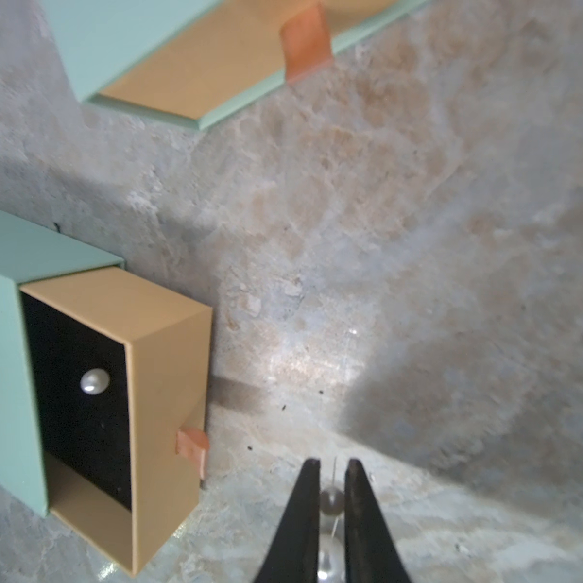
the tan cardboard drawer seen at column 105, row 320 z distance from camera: 3.6in.
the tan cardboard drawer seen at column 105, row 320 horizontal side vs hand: Left.
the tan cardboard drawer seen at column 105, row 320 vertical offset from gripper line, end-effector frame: Up by 1.6in.
